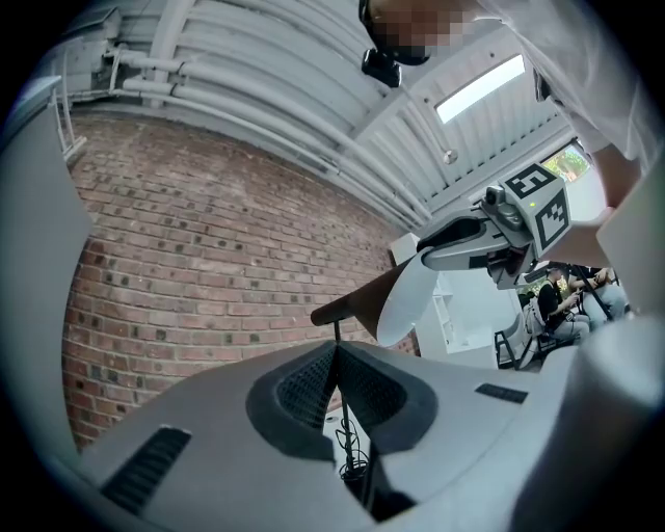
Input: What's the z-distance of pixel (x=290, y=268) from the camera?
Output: Seen from the camera, pixel (x=290, y=268) lies at a depth of 81.5 centimeters.
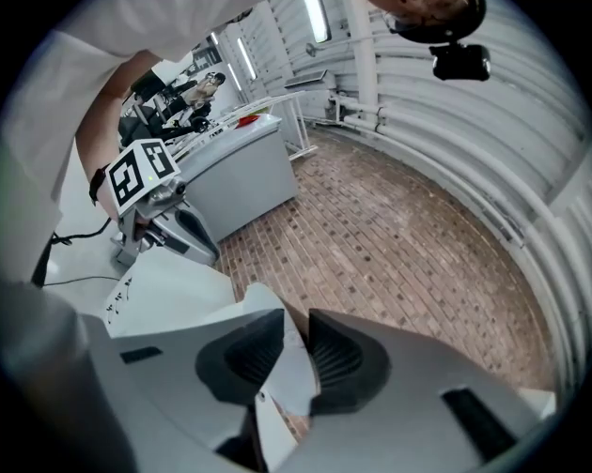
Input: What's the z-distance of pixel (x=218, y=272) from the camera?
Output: Seen from the camera, pixel (x=218, y=272) lies at a depth of 81.0 centimeters.
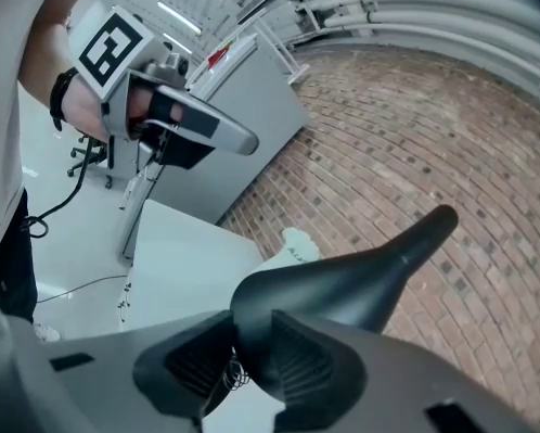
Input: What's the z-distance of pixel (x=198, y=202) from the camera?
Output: Seen from the camera, pixel (x=198, y=202) lies at a depth of 94.3 centimeters.
